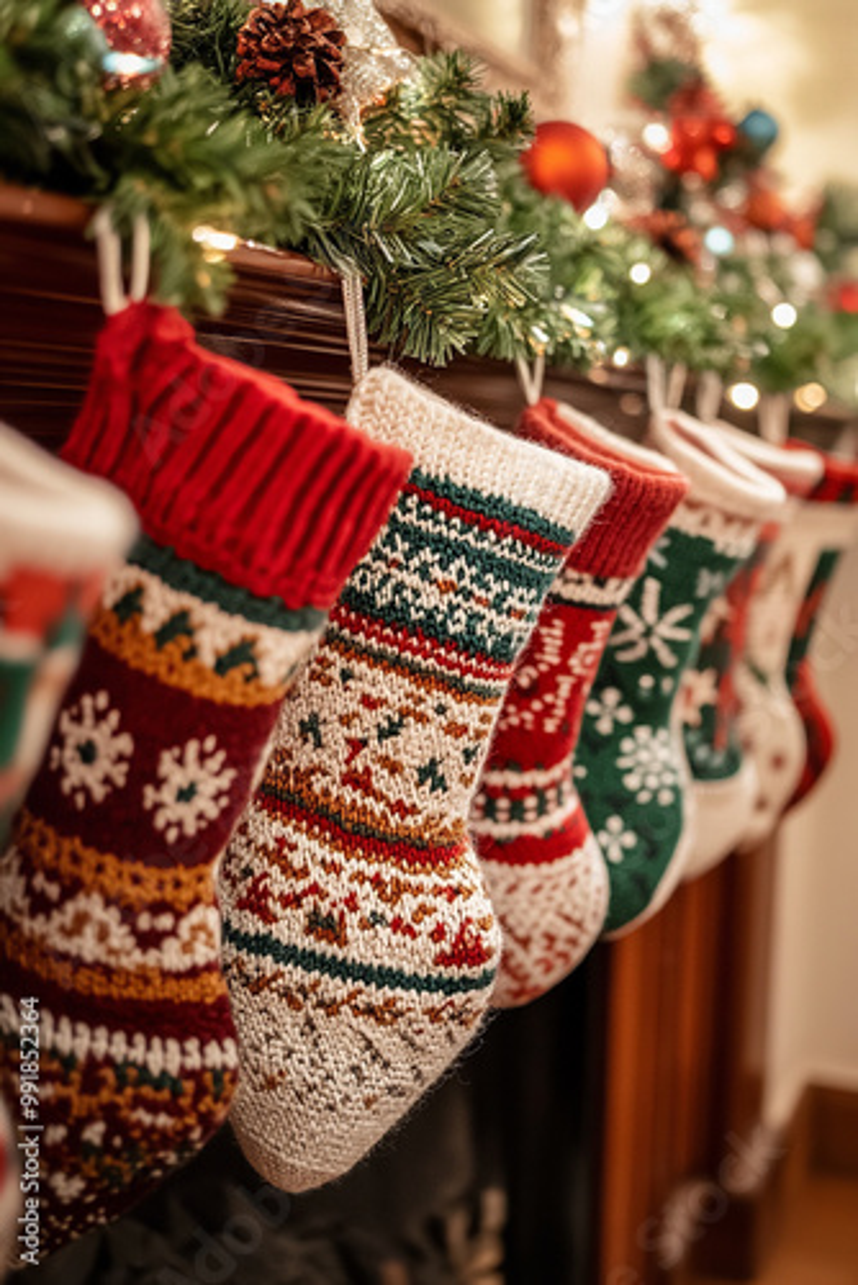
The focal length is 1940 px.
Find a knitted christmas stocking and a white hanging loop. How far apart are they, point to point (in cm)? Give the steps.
Knitted christmas stocking: pixel (391, 795), depth ≈ 113.5 cm
White hanging loop: pixel (355, 325), depth ≈ 112.4 cm
Gap in the image plane ≈ 27.3 cm
Depth gap = 113.5 - 112.4 = 1.1 cm
Total distance = √(gap in the image plane² + depth gap²) = √(27.3² + 1.1²) = 27.3 cm
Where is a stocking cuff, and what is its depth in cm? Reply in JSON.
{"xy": [235, 463], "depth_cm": 93.6}
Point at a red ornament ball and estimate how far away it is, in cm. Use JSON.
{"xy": [566, 163], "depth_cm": 135.7}
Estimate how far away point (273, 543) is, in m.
0.943
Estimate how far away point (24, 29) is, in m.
0.876
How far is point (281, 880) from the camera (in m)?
1.116
